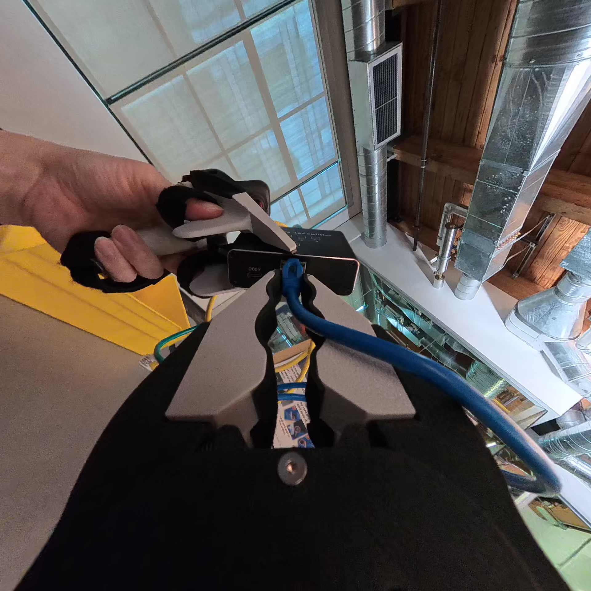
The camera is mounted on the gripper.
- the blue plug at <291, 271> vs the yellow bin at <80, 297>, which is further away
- the yellow bin
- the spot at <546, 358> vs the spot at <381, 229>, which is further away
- the spot at <381, 229>
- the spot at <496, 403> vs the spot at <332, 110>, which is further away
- the spot at <496, 403>
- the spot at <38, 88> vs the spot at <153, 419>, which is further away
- the spot at <38, 88>
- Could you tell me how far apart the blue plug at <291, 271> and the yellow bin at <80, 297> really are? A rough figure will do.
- 38 centimetres
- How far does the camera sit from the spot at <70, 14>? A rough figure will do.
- 169 centimetres
